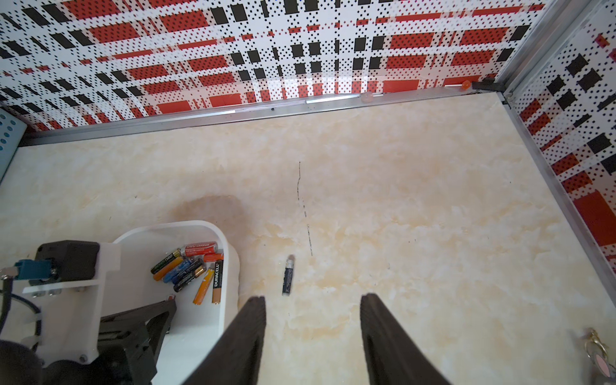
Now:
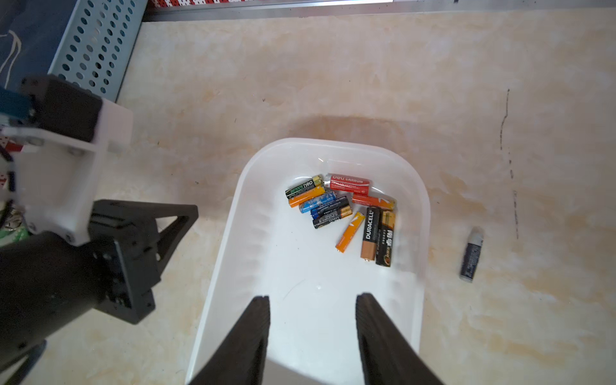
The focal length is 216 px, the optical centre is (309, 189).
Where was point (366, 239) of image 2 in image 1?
[215, 287]
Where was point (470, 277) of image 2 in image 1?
[288, 292]
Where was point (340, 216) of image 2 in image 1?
[195, 275]
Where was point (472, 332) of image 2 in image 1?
[291, 332]
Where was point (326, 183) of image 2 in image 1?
[182, 253]
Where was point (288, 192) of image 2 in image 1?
[152, 269]
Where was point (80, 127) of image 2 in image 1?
moved
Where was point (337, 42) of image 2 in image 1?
[194, 145]
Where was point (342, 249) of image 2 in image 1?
[198, 302]
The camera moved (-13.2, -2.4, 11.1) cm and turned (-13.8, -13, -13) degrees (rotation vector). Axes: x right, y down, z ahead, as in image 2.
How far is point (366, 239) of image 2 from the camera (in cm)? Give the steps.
Match in image 1: (215, 287)
Lens distortion: small, but non-square pixels can throw off triangulation
Depth ≈ 21.9 cm
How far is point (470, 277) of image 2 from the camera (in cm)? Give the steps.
Match in image 1: (288, 292)
Lens distortion: small, but non-square pixels can throw off triangulation
Depth ≈ 19.8 cm
